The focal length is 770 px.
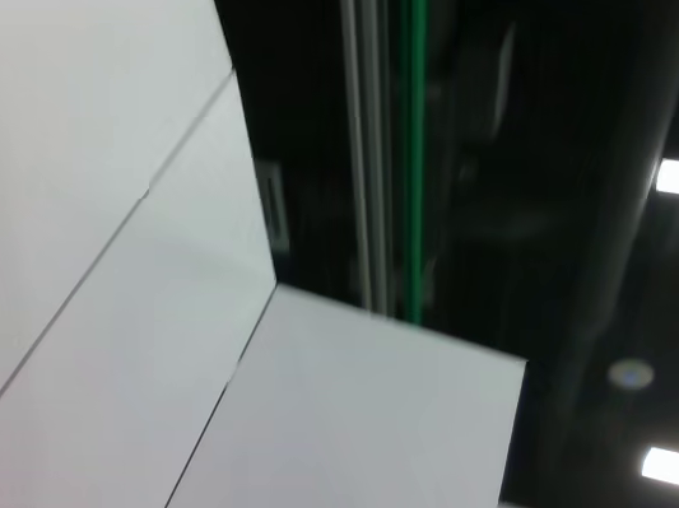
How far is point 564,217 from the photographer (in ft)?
11.38

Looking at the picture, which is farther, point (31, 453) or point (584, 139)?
point (584, 139)

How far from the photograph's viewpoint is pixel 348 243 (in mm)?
3892

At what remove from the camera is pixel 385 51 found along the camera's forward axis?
2804 millimetres

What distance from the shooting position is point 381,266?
362.8 cm

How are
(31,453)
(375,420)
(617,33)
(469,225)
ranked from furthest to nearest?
(469,225), (617,33), (375,420), (31,453)

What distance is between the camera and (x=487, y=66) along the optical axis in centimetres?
293.0

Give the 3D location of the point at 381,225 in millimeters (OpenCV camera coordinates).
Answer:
(183, -123, 3399)

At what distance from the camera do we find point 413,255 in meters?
3.63

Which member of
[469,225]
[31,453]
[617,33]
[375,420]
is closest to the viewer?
[31,453]

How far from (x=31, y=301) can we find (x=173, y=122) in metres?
0.28

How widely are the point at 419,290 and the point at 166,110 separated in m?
3.13

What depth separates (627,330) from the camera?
4.09 meters

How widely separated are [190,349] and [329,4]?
203.9 centimetres

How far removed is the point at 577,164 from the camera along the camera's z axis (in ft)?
10.50

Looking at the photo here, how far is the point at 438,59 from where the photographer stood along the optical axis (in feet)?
9.65

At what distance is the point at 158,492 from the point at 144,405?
0.11 meters

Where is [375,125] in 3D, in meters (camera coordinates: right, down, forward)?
(0.134, -0.488, 2.953)

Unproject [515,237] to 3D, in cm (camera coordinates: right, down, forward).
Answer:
(82.0, -7.7, 368.1)

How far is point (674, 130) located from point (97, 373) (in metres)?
2.75

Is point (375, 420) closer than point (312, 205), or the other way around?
point (375, 420)

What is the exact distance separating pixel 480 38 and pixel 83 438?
95.37 inches

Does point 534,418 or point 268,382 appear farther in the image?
point 534,418
